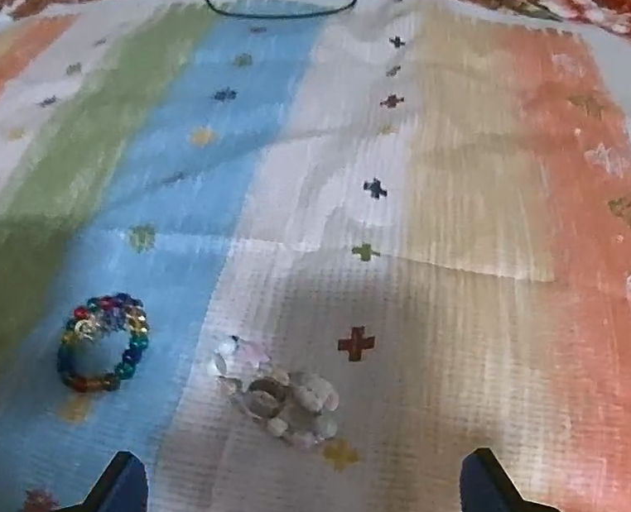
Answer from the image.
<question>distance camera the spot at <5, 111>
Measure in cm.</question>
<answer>Looks like 45.1 cm.</answer>
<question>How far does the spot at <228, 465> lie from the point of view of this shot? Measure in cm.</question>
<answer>22.0 cm from the camera.</answer>
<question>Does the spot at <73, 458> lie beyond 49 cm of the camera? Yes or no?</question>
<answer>no</answer>
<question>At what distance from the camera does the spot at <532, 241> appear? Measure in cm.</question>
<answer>30.4 cm from the camera.</answer>
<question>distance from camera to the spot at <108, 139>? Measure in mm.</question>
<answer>The spot at <108, 139> sits about 396 mm away.</answer>
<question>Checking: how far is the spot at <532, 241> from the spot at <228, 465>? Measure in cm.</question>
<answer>That's roughly 22.5 cm.</answer>
